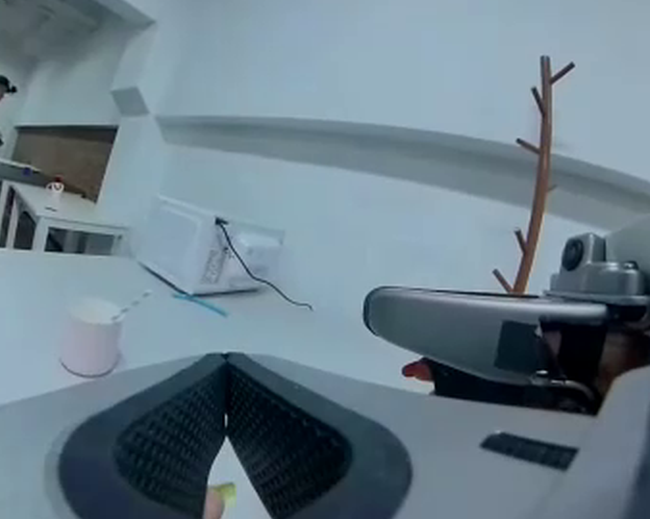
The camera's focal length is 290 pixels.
How far off is the cup @ (95, 339) from whoever took this picture?
0.299 metres
Please report the distance between the lens and the spot at pixel (254, 233).
0.909 metres
Is the distance from the camera to the spot at pixel (179, 148) smaller than the distance from the camera to the spot at pixel (297, 62)?
no
How far into the scene is the spot at pixel (112, 100), counting from the camera?
1.785 metres
Depth estimate for the spot at pixel (37, 10), please.
1.604 metres
